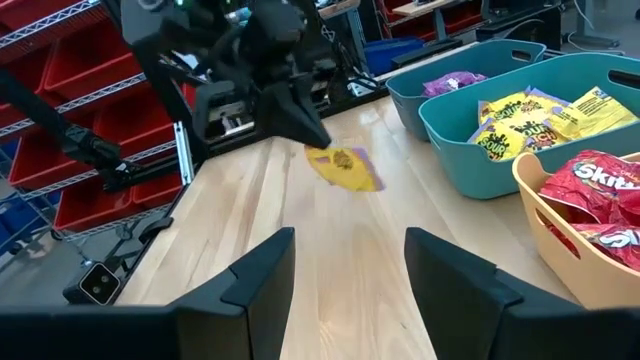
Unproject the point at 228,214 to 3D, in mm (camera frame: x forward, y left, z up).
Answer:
(508, 144, -51)

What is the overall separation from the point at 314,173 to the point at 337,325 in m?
0.288

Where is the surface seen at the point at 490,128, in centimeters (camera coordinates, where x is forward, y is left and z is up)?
(36.7, -19.4, 6.1)

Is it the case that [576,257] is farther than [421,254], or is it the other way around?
[576,257]

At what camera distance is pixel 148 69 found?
705mm

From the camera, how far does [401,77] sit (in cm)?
54.9

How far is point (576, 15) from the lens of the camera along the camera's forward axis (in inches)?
114.82

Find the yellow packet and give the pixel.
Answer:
[344,164]

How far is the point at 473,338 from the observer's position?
0.222 feet

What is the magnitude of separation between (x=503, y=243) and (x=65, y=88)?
1.958 m

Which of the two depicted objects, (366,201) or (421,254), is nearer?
(421,254)

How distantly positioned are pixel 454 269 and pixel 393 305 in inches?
8.55

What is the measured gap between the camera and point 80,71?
5.198ft

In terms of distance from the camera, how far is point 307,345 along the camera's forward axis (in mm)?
269

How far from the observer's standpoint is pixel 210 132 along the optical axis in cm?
30.1

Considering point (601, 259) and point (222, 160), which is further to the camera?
point (222, 160)

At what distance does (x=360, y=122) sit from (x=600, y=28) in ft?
12.106

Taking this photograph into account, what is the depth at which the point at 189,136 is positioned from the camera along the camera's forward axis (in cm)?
76.9
